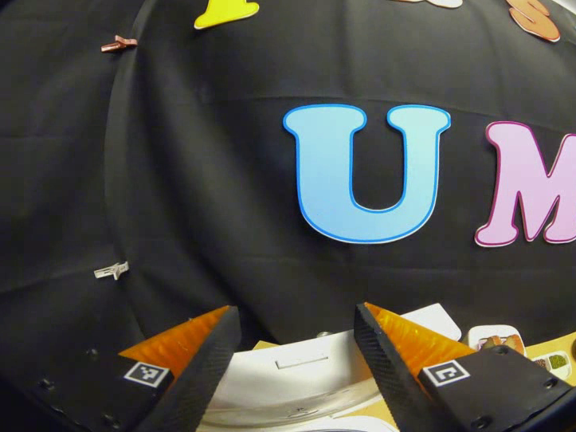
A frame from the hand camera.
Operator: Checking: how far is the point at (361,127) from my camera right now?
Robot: approx. 43.5 centimeters
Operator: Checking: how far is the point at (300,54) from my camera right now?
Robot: approx. 42.5 centimeters
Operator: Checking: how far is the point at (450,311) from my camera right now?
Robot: approx. 48.7 centimeters
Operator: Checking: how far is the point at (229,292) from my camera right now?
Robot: approx. 61.1 centimeters
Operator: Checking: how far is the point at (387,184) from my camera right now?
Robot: approx. 46.1 centimeters
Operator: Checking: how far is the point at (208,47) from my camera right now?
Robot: approx. 45.7 centimeters
